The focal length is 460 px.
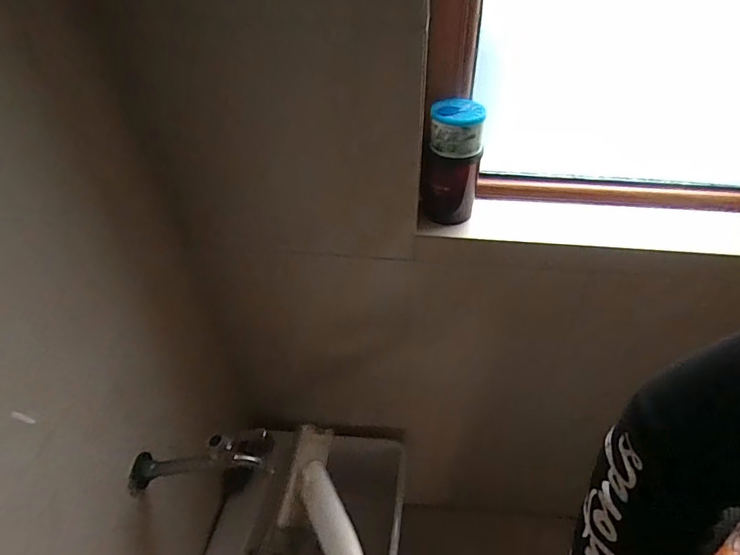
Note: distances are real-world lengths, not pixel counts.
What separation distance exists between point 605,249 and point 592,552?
41.9cm

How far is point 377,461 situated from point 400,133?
2.252ft

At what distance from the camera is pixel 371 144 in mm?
610

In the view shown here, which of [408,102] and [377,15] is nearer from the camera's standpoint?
[377,15]

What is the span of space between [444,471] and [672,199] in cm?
79.3

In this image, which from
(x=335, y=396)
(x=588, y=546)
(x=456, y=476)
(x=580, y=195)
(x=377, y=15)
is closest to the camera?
(x=588, y=546)

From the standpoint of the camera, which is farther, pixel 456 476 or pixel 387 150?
pixel 456 476

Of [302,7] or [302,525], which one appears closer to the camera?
[302,7]

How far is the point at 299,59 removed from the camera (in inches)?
21.47

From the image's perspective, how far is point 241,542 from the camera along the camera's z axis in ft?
2.887

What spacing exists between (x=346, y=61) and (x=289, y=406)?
68.4 cm

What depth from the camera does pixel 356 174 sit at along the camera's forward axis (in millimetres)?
636

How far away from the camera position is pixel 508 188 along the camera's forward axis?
27.26 inches

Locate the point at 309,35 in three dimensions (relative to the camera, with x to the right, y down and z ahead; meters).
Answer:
(-0.065, -0.269, 0.515)

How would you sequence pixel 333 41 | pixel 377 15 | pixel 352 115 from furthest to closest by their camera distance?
pixel 352 115 > pixel 333 41 > pixel 377 15

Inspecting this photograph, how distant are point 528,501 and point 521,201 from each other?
2.867 feet

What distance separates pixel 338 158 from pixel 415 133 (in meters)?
0.115

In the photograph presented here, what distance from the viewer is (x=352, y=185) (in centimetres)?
64.7

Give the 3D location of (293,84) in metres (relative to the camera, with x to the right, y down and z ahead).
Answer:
(-0.091, -0.235, 0.568)

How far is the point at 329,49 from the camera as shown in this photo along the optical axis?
0.520m

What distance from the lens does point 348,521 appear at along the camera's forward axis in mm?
620

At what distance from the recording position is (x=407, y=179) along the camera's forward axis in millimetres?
620

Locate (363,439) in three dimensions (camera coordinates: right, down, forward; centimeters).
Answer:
(-1.1, 34.3, 97.2)
